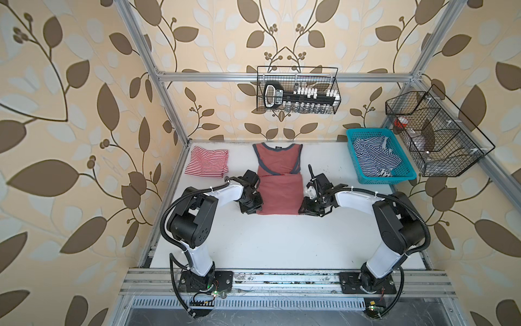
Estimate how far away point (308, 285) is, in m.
0.757
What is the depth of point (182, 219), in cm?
50.0
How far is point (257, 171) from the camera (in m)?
1.083
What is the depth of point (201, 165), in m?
1.086
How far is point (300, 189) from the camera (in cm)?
99.6
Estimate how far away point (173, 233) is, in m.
0.506
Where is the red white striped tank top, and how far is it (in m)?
(203, 162), 1.112 m
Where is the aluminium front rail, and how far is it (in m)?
(247, 283), 0.764 m
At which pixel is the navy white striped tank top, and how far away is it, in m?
(375, 158), 1.106 m
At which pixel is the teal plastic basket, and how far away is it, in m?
(378, 158), 1.103 m
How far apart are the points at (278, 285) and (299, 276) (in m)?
0.090
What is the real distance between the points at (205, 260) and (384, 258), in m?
0.533
